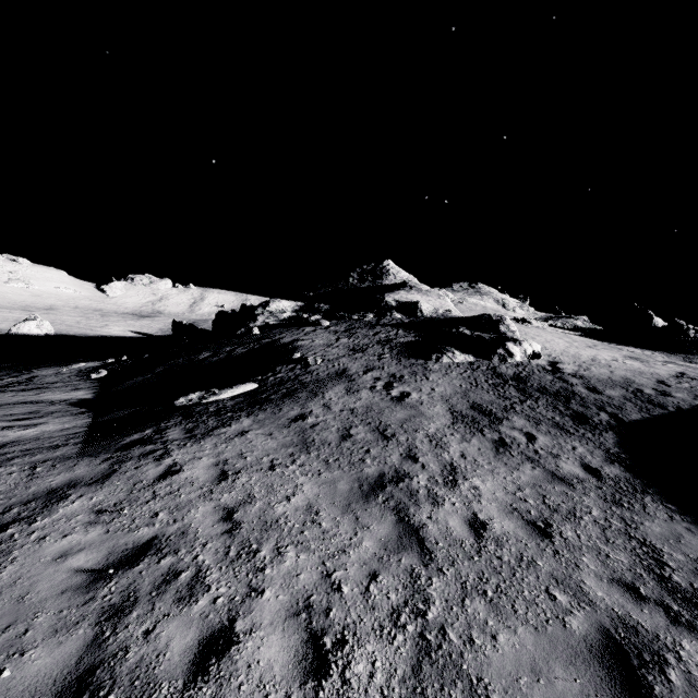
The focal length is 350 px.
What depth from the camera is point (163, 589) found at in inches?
166

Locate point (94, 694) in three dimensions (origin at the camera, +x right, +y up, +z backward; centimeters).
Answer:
(-226, -306, -309)

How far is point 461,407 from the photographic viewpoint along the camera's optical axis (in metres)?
12.0

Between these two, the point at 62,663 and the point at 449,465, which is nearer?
the point at 62,663

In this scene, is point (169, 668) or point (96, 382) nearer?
point (169, 668)

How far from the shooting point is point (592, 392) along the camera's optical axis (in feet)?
46.2

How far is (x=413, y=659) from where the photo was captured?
3604 mm

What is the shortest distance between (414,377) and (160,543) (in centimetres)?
1174

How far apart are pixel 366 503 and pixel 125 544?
12.2ft

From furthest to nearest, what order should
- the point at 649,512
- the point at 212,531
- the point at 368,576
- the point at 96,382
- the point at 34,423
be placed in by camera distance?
1. the point at 96,382
2. the point at 34,423
3. the point at 649,512
4. the point at 212,531
5. the point at 368,576

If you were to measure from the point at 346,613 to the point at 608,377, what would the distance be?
1710 centimetres

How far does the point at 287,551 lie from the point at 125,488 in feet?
11.4

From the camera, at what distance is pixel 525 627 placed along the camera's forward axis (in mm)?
3959

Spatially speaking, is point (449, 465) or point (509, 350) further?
point (509, 350)

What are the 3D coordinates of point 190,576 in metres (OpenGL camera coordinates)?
(-2.02, -2.90, -4.45)

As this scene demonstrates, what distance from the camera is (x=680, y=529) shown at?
5938 mm

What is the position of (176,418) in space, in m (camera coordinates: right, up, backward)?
(-5.07, -2.03, -10.23)

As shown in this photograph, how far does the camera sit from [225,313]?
3600cm

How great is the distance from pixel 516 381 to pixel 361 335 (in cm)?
1150

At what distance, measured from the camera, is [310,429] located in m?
9.70

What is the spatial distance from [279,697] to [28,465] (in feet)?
22.8

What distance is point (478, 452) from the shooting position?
860 centimetres

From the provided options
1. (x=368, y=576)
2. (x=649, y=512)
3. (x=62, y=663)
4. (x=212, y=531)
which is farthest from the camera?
(x=649, y=512)
